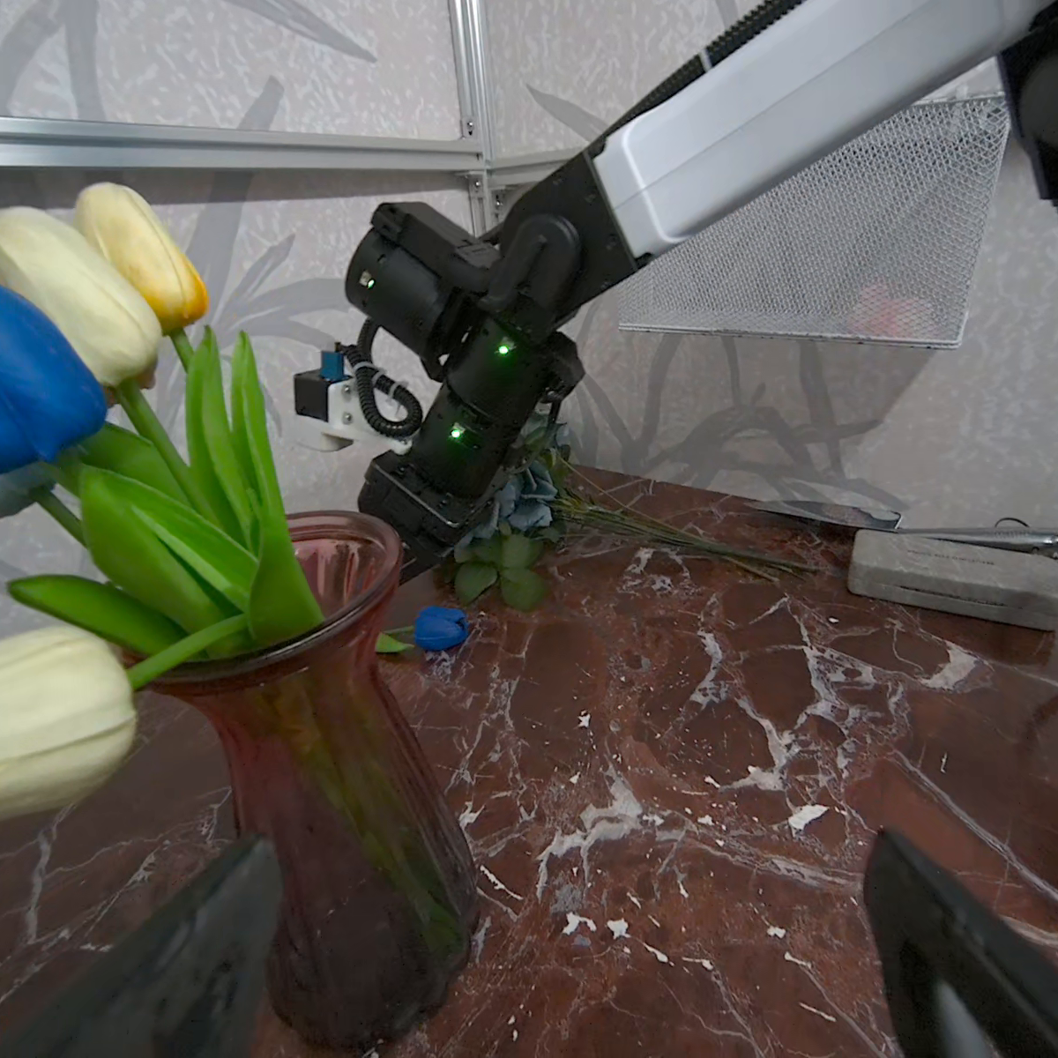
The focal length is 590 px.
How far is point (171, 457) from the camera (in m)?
0.173
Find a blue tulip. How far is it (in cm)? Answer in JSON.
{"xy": [6, 387], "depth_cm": 12.8}
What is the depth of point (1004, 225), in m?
0.569
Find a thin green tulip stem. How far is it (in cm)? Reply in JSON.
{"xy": [130, 394], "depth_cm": 16.8}
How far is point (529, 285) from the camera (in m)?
0.307
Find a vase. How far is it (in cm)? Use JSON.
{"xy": [336, 791], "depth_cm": 22.6}
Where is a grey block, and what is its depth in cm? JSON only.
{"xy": [958, 578], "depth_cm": 51.1}
